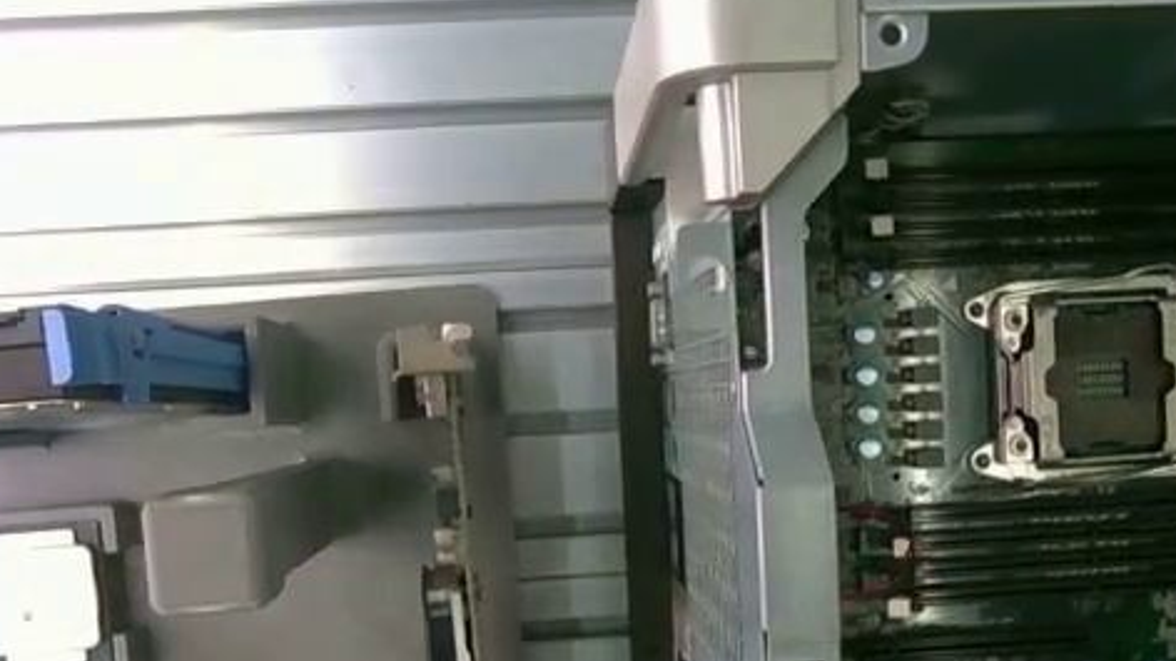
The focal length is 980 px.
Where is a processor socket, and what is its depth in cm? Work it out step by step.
Pixel: (1104, 357)
Edge pixels: (1096, 277), (1103, 479)
Size in the image = √((1103 - 1096)² + (479 - 277)²) = 202 px
Actual size ≈ 7.5 cm
Depth = focal length · actual size / size in the image = 980 · 7.5 / 202 = 36.4 cm
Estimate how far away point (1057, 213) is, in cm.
36.1
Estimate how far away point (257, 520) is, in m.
0.233
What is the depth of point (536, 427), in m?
0.379
